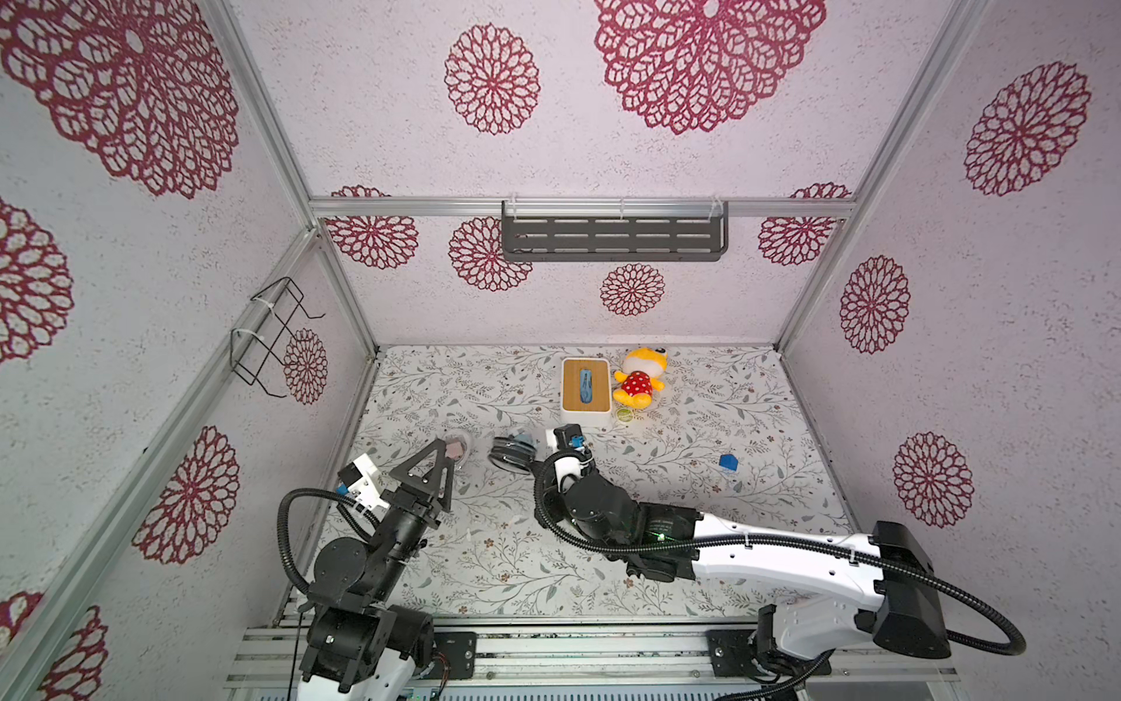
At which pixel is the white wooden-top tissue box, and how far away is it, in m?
(587, 382), 1.111 m
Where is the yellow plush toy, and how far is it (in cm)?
(639, 378), 108.4 cm
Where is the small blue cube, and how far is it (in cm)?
(728, 460), 100.4 cm
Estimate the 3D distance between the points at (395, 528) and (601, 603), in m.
0.443
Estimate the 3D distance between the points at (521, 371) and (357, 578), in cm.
77.2
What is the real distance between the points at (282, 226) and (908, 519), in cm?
137.5
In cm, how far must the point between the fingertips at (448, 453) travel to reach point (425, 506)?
10.4
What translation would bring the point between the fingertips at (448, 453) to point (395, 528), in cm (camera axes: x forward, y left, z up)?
-7.8, 4.9, -8.6
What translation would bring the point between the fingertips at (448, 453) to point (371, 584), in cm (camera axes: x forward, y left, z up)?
-13.8, 5.5, -13.1
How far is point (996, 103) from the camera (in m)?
0.673
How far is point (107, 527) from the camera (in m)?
0.520
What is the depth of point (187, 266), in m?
0.657
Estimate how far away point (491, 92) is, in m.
0.795
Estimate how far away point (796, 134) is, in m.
0.853
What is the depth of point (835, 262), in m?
1.036
